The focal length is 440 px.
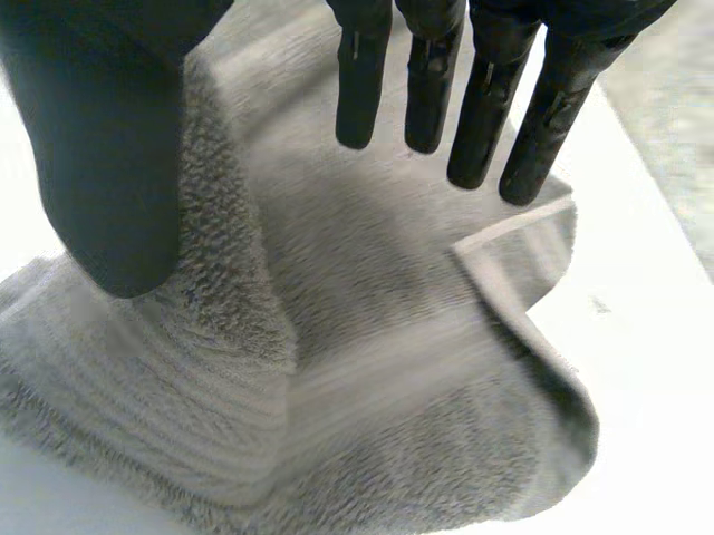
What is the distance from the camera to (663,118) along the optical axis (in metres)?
0.513

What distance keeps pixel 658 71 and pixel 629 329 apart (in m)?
0.326

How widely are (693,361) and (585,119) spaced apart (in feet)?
0.901

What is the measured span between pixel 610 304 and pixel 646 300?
5.6cm

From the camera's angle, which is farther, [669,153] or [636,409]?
[669,153]

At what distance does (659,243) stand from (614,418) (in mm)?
224

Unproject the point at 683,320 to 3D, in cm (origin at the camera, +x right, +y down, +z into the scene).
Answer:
(33.1, 5.7, 43.6)

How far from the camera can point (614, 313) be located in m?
0.396

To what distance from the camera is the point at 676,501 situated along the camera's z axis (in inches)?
13.47

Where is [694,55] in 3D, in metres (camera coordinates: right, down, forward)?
(0.380, -0.232, 0.484)

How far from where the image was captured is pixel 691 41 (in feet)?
1.591

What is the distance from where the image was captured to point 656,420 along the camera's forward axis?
37.0 centimetres

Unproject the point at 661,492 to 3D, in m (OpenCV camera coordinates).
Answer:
(0.242, 0.179, 0.342)

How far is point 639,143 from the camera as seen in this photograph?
0.535 m

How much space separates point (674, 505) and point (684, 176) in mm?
359

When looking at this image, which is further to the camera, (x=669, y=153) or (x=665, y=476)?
(x=669, y=153)

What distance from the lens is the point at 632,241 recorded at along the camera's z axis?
44.6 cm

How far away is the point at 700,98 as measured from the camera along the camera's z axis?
48.5 cm

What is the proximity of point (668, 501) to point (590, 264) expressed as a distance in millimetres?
197

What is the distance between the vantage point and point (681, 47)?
49.3 centimetres
